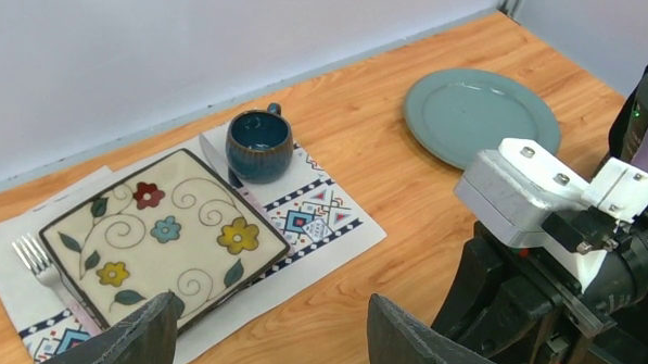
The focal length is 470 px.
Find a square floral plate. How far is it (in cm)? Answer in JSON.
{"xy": [166, 233], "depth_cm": 55.4}
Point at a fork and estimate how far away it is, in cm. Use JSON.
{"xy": [28, 248], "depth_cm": 53.9}
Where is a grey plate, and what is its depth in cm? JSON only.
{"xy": [472, 108], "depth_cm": 69.7}
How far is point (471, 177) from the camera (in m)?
0.210
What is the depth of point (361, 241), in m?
0.570
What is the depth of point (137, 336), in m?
0.104
